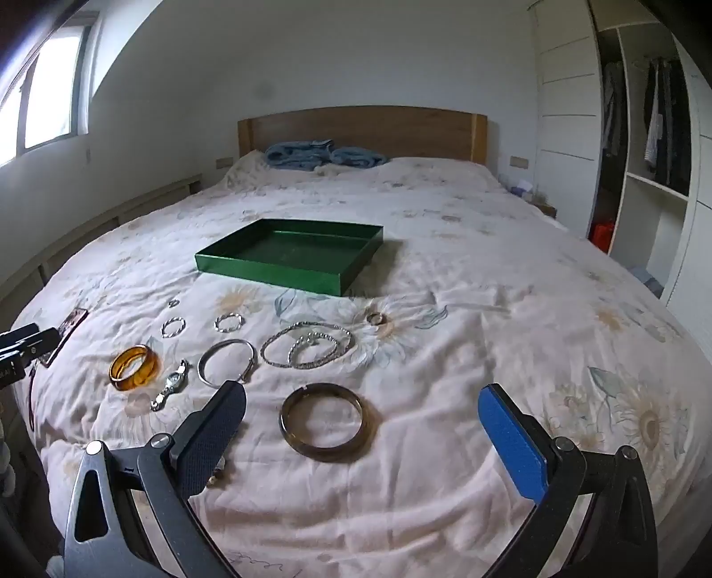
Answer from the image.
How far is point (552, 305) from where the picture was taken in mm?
338 millimetres or so.
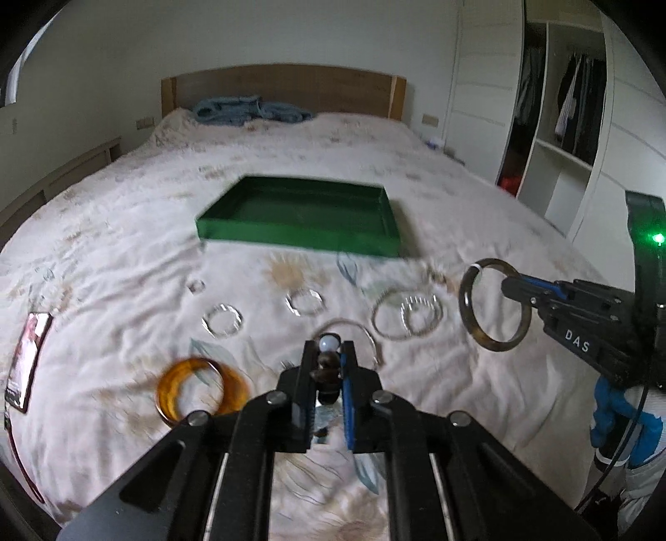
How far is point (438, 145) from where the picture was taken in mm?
1679 millimetres or so.
